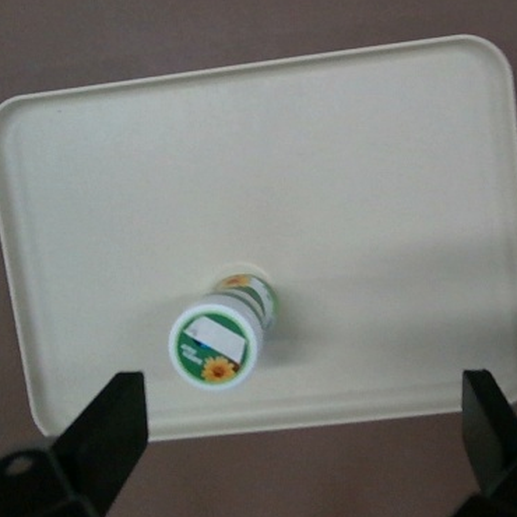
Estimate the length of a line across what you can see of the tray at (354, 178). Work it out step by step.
Physical size ≈ 27.0 cm
Edge pixels: (242, 66), (291, 426)
Size in the image = √((291 − 242)² + (426 − 66)²) = 363 px
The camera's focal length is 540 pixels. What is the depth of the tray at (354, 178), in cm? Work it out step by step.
Distance = focal length × physical size / size in the image = 540 × 27.0 / 363 = 40.2 cm
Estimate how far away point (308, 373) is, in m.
0.402
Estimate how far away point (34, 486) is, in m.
0.090
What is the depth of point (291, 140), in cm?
38.9
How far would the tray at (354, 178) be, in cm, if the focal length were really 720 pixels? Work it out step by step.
Distance = focal length × physical size / size in the image = 720 × 27.0 / 363 = 53.6 cm
